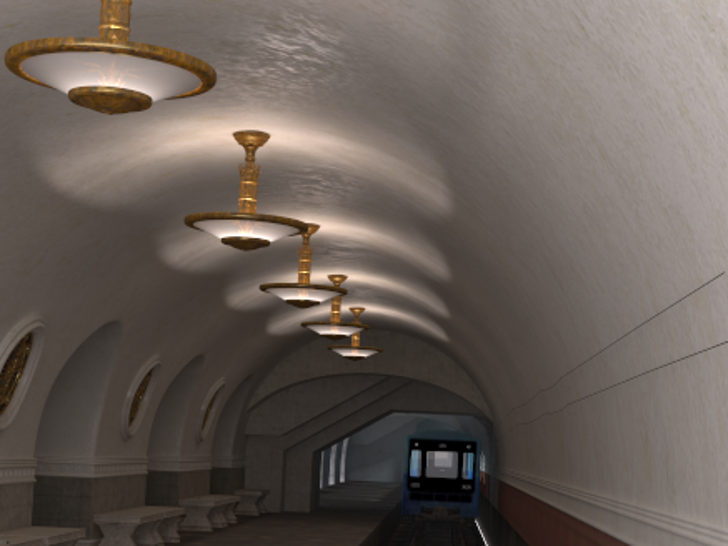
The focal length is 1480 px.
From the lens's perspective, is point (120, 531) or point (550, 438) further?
point (120, 531)

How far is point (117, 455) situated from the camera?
65.4ft

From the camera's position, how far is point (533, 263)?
35.8 ft

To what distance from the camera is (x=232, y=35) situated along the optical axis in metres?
9.28

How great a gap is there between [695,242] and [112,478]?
49.3 ft

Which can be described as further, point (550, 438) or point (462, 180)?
point (550, 438)

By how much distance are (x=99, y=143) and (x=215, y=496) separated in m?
15.8

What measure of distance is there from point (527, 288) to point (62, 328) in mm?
5592

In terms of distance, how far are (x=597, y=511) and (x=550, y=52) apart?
556 centimetres

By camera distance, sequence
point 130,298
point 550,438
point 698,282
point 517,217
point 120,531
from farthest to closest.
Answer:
point 120,531, point 130,298, point 550,438, point 517,217, point 698,282

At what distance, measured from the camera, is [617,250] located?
7460mm

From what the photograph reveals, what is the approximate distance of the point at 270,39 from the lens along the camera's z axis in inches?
362

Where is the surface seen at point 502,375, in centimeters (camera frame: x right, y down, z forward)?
(200, 148, 2125)

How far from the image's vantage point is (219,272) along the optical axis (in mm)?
18958

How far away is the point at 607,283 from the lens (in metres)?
8.26

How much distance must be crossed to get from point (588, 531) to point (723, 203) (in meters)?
7.08

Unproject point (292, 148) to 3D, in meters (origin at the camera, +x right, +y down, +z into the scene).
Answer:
(-0.60, -1.05, 12.65)

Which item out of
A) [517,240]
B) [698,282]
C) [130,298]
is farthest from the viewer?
[130,298]

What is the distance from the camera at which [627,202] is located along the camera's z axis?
6.64 m

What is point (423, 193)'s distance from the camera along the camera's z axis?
494 inches

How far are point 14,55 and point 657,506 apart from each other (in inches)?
160

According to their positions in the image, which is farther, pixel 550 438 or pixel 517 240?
pixel 550 438

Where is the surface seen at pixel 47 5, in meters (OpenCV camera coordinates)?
(-1.79, -1.51, 8.54)
